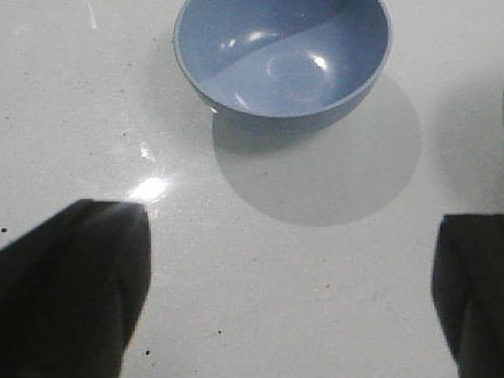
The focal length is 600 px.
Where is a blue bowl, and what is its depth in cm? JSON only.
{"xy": [282, 38], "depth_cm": 43.2}
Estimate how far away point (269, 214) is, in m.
0.358
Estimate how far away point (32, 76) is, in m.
0.423
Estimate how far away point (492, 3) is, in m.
0.458
